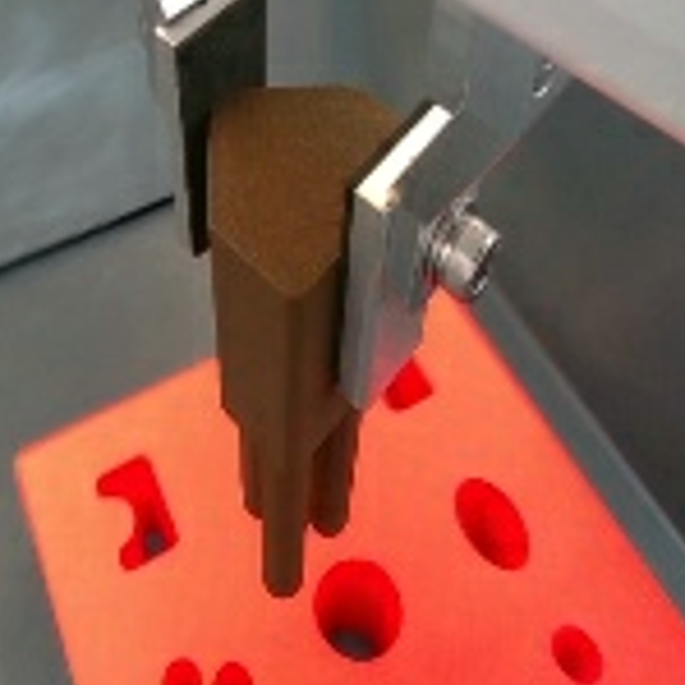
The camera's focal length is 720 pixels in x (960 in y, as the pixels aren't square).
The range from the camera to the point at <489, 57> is 10.5 cm.
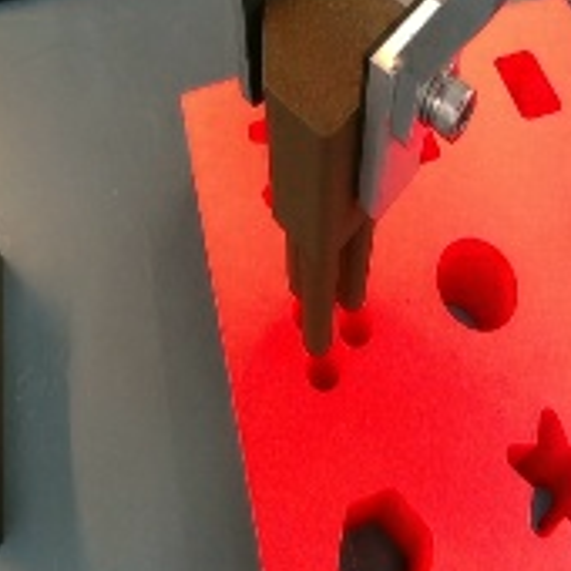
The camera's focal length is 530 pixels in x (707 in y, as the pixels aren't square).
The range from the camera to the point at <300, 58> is 12.5 cm.
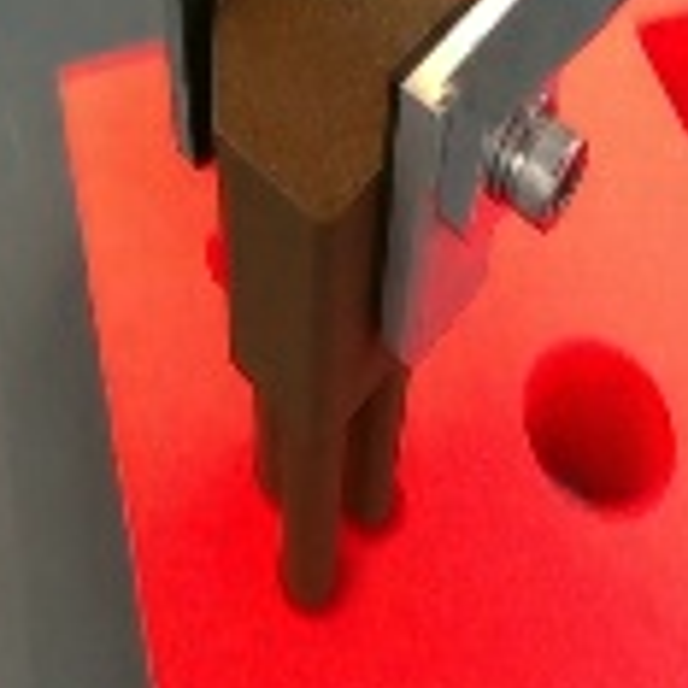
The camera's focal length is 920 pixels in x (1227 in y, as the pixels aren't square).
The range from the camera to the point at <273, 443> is 19.5 cm.
